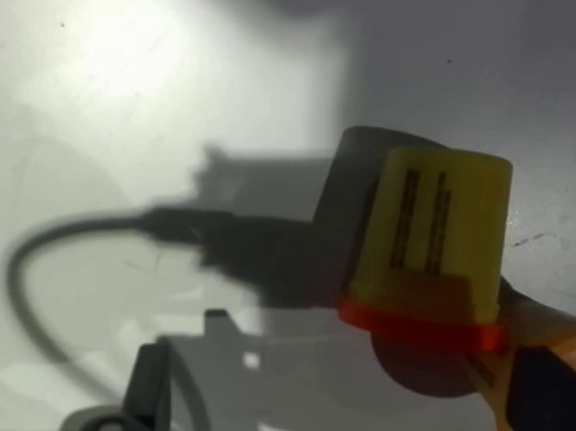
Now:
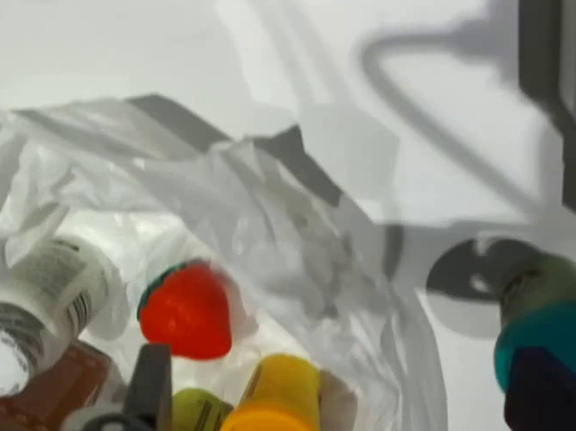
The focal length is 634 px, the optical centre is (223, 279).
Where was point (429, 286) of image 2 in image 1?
out of view
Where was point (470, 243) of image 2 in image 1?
out of view
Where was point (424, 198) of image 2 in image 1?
out of view
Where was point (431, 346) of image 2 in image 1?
out of view
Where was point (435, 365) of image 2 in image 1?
out of view
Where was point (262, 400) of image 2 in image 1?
out of view
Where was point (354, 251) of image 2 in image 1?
out of view
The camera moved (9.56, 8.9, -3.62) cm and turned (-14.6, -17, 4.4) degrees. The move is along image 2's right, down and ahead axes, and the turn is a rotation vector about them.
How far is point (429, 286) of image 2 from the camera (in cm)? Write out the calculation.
Match in image 1: out of view, so can't triangulate
Depth ≈ 29.9 cm
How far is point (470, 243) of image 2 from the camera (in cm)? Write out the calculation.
Match in image 1: out of view, so can't triangulate
Depth ≈ 28.3 cm
